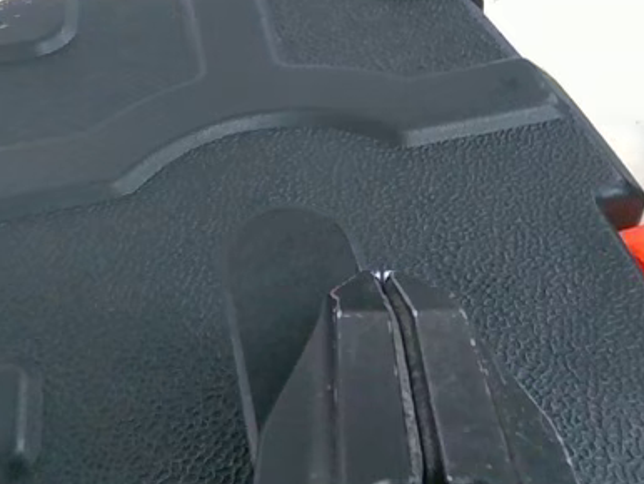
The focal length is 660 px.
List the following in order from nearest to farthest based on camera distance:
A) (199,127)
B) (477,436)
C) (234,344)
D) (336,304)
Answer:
(477,436) < (336,304) < (234,344) < (199,127)

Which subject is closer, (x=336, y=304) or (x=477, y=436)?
(x=477, y=436)

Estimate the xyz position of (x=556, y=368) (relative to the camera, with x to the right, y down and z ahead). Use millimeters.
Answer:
(36, 20, 101)

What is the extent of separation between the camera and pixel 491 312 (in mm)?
107

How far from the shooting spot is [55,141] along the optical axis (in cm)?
13.3

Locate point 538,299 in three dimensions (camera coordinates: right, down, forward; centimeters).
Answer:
(3.6, 1.0, 10.9)

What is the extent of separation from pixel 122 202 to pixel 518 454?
0.09m

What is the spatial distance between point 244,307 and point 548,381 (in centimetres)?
4.9

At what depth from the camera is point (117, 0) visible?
173mm

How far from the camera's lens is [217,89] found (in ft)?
0.46

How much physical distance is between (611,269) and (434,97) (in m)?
0.05

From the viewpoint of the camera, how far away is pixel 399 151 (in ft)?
0.43

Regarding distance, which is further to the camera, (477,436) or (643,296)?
(643,296)

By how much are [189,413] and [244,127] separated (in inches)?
2.43

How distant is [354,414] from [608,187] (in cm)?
8.5

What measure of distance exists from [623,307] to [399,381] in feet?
0.19

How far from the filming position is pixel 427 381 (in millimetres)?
66

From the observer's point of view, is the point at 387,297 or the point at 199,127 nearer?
the point at 387,297

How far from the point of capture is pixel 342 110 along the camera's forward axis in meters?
0.13

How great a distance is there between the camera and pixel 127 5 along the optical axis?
17.1cm

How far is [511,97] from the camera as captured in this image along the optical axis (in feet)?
0.45

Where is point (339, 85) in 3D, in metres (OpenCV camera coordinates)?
(0.004, -0.033, 0.140)

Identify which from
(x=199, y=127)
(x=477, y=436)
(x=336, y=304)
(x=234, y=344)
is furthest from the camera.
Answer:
(x=199, y=127)
